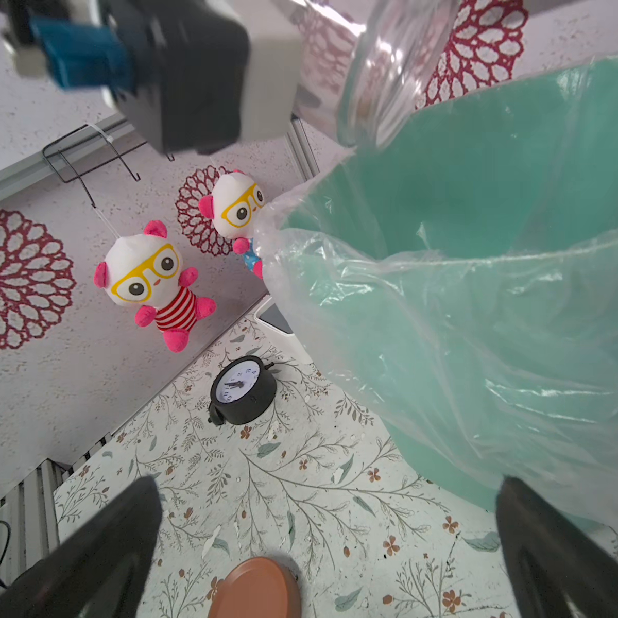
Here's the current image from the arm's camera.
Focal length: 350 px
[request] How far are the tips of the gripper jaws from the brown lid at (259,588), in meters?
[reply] approximately 0.289 m
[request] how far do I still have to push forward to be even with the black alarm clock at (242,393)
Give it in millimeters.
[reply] approximately 314 mm
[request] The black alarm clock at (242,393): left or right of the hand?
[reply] left
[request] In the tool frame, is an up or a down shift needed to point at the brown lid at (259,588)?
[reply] down
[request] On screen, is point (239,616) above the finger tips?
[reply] no
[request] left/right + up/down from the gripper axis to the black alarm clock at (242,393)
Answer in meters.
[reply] left: 0.124 m, down: 0.232 m
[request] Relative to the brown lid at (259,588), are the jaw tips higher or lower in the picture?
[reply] higher
